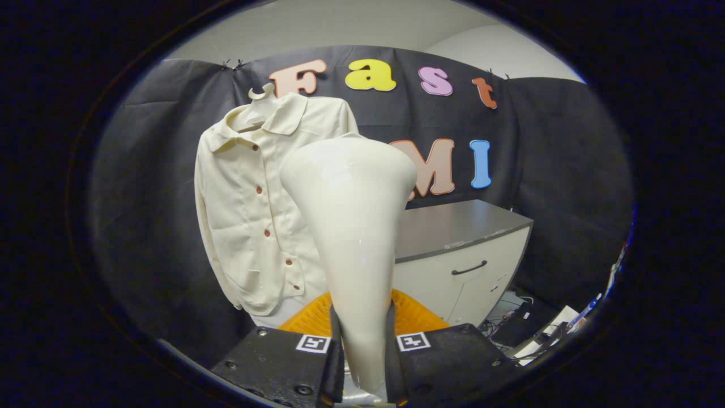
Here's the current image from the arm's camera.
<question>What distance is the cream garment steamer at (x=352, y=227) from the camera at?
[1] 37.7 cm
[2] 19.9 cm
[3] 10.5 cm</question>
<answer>3</answer>
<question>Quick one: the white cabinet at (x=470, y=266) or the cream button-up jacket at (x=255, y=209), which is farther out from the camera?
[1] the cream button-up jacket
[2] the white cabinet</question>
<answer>2</answer>
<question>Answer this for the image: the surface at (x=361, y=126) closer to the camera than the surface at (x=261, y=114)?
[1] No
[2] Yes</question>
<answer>1</answer>
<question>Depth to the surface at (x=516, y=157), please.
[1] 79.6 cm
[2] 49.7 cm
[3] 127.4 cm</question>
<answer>1</answer>
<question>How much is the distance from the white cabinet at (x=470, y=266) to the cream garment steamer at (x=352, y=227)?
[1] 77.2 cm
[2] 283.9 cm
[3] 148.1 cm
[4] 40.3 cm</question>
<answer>4</answer>
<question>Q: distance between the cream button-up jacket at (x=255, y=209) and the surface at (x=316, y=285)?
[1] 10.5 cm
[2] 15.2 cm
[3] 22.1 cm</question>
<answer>3</answer>
